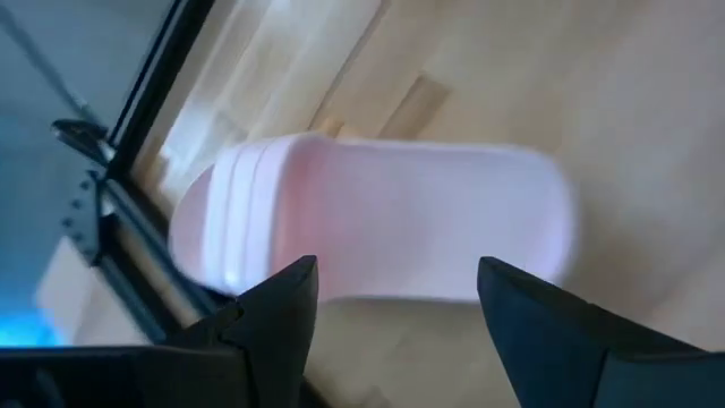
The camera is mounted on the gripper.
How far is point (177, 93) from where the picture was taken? I'd say 11.8 inches.
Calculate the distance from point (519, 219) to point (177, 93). roughly 10.9 inches
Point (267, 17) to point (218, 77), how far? Roughly 2.4 inches in a straight line.
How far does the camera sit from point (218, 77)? Around 11.1 inches.
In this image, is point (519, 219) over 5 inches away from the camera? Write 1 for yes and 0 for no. 1
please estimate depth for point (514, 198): The depth is 7.4 inches.
